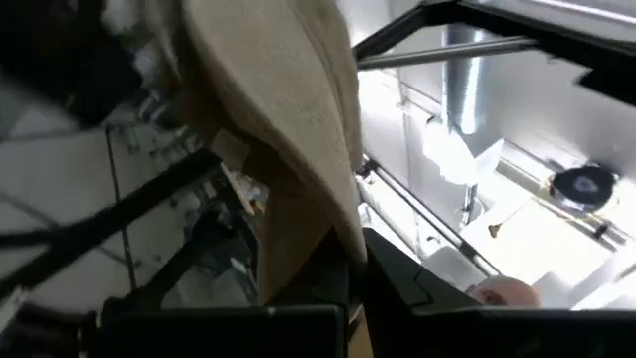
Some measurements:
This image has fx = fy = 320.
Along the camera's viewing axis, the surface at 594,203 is 6.6 feet out.
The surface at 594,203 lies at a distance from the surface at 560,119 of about 1.9 feet.
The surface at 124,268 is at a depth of 8.9 feet.
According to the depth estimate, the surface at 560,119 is 6.9 feet from the camera.
